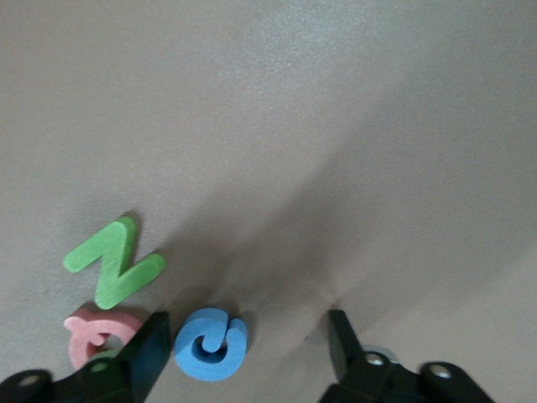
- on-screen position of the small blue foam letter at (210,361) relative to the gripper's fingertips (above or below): below
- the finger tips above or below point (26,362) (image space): above
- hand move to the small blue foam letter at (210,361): 1.6 cm to the left, 0.7 cm down, 2.4 cm back
